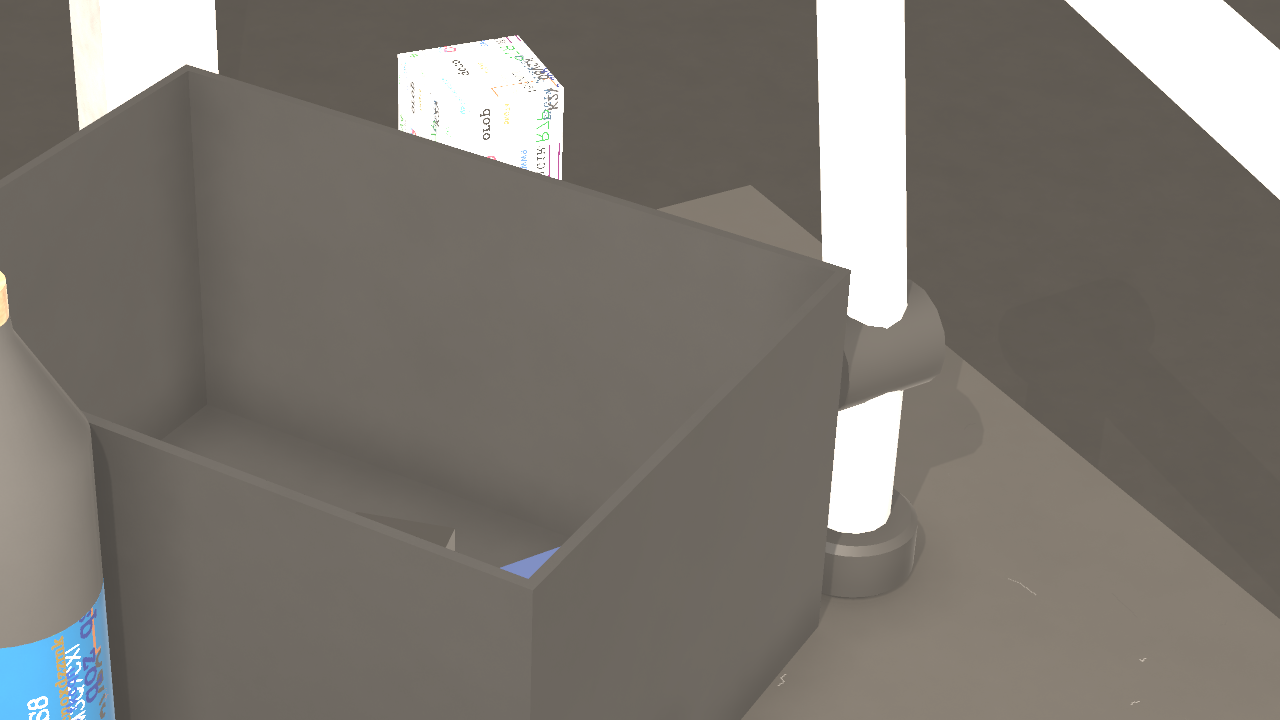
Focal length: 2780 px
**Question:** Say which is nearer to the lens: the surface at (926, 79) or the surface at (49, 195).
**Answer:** the surface at (49, 195)

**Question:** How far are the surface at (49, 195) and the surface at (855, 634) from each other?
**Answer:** roughly 1.6 ft

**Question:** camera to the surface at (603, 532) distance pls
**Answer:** roughly 3.9 ft

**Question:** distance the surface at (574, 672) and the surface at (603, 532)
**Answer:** roughly 0.2 ft

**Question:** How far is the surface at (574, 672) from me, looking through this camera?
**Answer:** roughly 3.9 ft

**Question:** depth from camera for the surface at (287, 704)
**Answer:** roughly 4.1 ft

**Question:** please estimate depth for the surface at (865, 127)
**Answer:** roughly 4.5 ft

